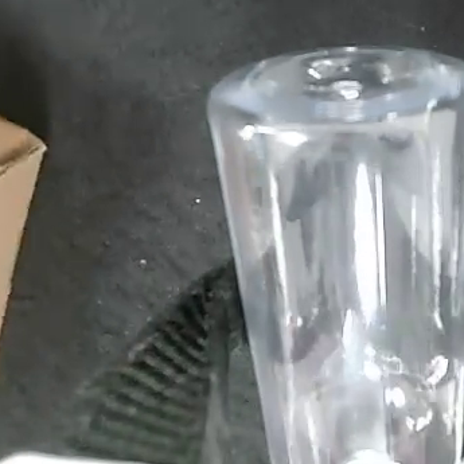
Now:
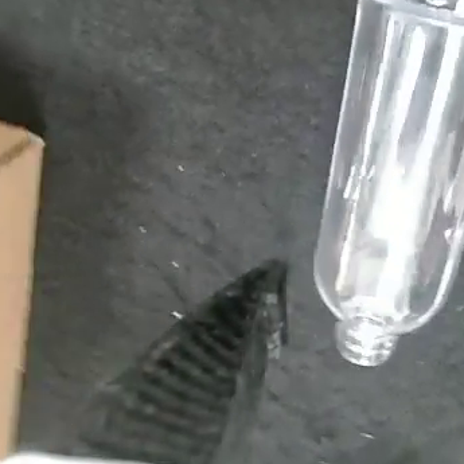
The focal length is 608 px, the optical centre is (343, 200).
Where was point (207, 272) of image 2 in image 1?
hidden
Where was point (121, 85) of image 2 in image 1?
[144, 96]
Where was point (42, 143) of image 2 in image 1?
[43, 148]
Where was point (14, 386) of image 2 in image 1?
out of view
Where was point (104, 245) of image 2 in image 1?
[93, 270]
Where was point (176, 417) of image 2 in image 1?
on the gripper
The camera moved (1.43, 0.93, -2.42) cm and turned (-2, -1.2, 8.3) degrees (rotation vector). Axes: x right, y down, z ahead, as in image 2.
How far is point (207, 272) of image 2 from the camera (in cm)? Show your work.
Same point in image 1: hidden, so can't triangulate
Depth ≈ 21.1 cm
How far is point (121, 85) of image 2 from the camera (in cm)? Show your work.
Same point in image 1: (144, 96)
Lens distortion: small
Without the rotation = (144, 96) rotated by (2, 1.2, -8.3) degrees = (142, 104)
Shift in x = 142 - 121 = 21 px
Pixels from centre = 142 - 343 = -201 px
Depth = (focal length × move right - pixels from centre × move ahead) / shift = (608 × 1.43 - (-201) × (-2.42)) / 21 = (869.44 - 486.42) / 21 = 383.02 / 21 = 18.2 cm
